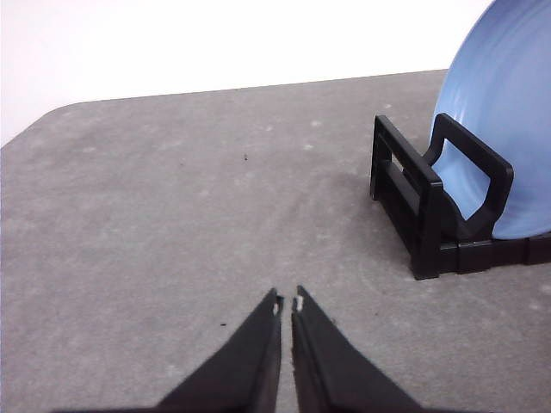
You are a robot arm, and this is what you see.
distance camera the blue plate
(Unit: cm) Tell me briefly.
It's about 34.1 cm away.
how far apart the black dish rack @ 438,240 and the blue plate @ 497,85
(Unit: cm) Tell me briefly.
16.9 cm
